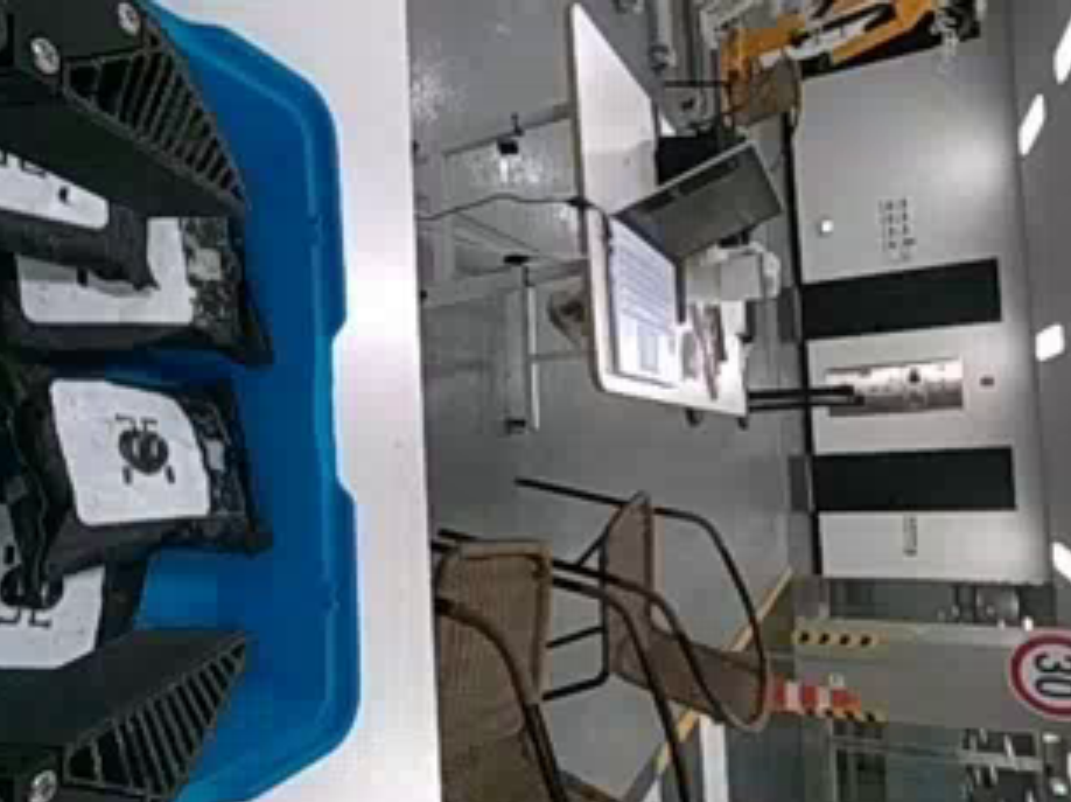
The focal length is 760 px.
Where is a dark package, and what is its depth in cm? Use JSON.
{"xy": [127, 488], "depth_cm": 28.5}
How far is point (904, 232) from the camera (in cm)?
731.7
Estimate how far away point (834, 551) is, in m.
7.787
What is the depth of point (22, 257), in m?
0.280
